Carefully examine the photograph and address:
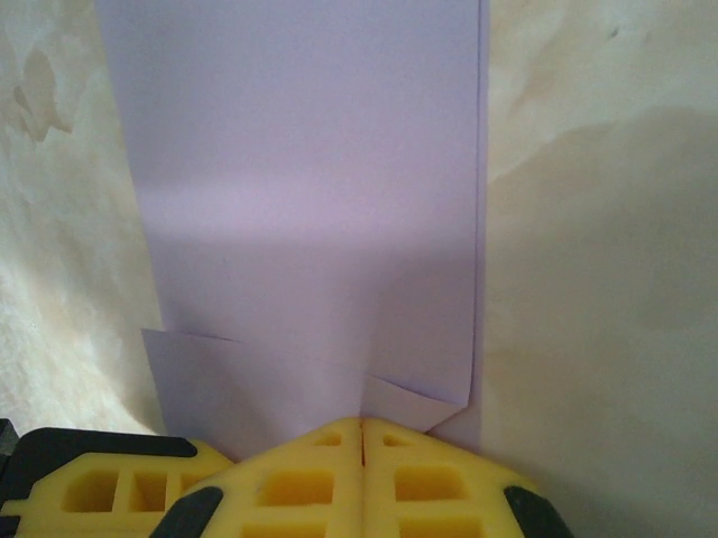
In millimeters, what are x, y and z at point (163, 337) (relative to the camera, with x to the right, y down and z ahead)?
(-62, 20, 139)

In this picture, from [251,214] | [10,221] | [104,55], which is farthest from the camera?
[10,221]

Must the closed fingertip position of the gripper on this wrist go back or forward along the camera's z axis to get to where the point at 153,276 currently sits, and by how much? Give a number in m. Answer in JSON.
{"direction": "forward", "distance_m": 0.040}

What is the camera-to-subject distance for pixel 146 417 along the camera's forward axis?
166 millimetres

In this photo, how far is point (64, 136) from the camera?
14.7cm

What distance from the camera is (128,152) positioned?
0.405ft

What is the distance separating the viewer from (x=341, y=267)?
0.09 meters

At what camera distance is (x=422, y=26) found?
0.208 ft

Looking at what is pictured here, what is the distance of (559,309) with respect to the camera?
0.204 ft

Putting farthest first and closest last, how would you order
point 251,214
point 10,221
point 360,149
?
point 10,221 > point 251,214 > point 360,149

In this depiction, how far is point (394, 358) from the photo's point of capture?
8.3 centimetres

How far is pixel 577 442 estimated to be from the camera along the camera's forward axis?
6.6 centimetres

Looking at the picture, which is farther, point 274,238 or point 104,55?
point 104,55

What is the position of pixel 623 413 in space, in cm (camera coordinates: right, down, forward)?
(3.7, 1.9, 6.0)

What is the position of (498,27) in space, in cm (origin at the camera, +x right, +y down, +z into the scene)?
(1.8, -3.2, 5.7)

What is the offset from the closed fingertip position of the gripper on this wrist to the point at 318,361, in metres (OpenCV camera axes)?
(-0.010, -0.016, 0.003)

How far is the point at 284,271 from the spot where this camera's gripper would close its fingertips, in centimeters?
4.0

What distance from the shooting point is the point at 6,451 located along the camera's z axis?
0.407 feet

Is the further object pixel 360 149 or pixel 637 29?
pixel 360 149

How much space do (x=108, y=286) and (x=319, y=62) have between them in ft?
0.40

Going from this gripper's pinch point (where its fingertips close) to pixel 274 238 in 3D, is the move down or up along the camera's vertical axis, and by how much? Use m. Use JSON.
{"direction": "up", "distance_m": 0.043}

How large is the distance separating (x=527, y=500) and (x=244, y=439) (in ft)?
0.28

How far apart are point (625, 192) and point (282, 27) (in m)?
0.06

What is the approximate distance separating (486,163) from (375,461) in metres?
0.05

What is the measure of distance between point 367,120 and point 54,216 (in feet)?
0.51

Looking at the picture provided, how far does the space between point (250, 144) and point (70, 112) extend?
8.8cm

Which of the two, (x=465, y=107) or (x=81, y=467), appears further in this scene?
(x=81, y=467)
